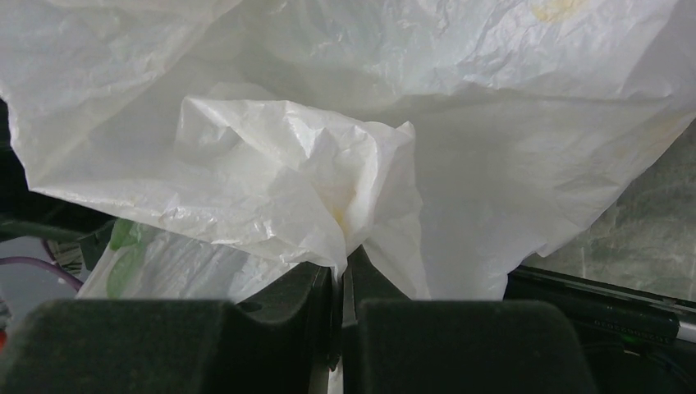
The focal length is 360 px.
Estimate depth: the spot at pixel x=456, y=313. (in m) -> 0.032 metres.
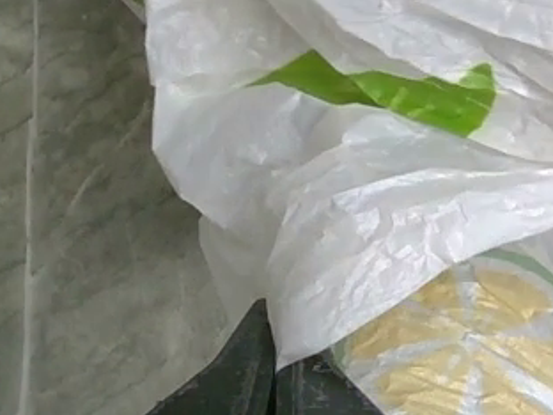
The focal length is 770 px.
Estimate depth: the spot at pixel x=339, y=89. (in m) -> 0.171 metres.
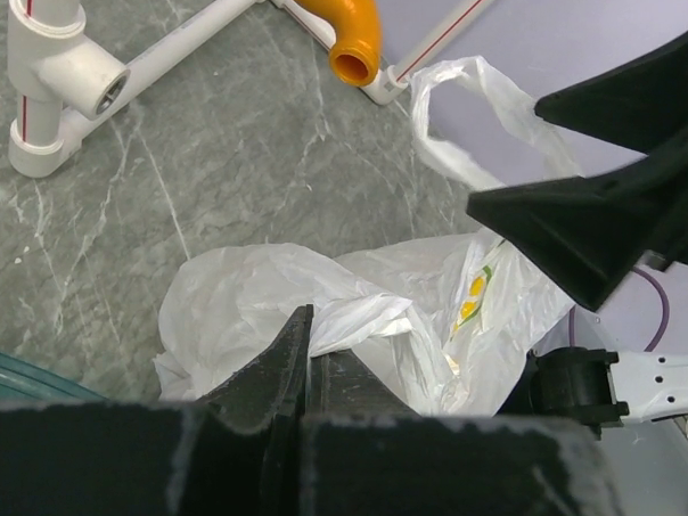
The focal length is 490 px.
Estimate depth: the spot at pixel x=644, y=242. (in m) -> 0.193 metres.
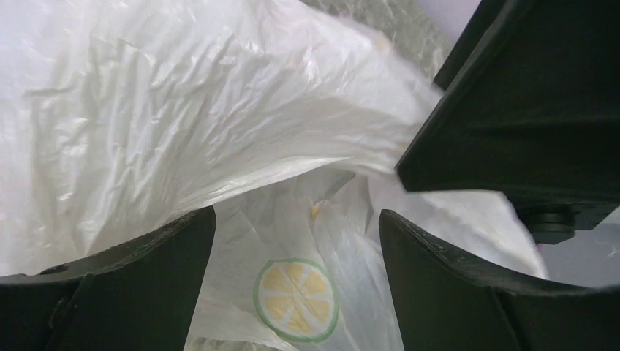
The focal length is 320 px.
Estimate depth: the spot at pixel x=152, y=312. (in m) -> 0.091 metres.
